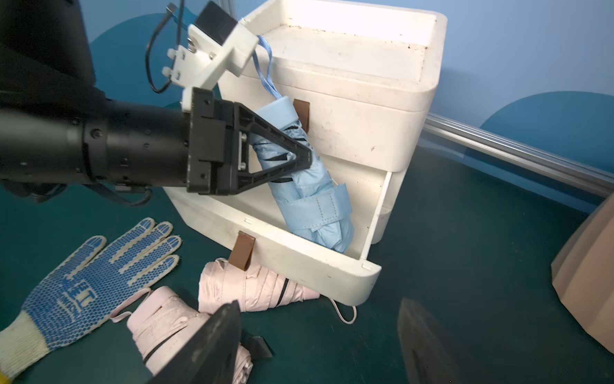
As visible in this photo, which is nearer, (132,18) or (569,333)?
(569,333)

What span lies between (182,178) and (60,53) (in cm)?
9.1

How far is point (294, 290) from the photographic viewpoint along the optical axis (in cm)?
32.3

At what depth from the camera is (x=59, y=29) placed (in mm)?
128

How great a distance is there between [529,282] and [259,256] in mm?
412

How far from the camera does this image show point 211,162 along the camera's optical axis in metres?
0.18

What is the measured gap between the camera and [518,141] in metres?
0.45

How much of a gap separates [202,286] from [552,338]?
0.47m

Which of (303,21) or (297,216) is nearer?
(297,216)

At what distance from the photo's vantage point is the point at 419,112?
0.769ft

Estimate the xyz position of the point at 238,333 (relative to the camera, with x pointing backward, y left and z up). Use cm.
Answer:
(-9.7, 2.8, -5.4)

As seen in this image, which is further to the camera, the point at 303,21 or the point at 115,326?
the point at 303,21

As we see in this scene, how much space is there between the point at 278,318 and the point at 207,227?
0.494 ft

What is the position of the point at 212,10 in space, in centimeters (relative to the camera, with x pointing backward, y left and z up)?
(-20.2, 8.2, 14.6)

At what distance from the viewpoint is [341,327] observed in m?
0.32

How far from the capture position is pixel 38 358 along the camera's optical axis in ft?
0.96

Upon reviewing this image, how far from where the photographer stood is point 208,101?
178 mm

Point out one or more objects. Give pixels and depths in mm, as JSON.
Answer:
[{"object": "light blue folded umbrella", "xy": [314, 202], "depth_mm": 263}]
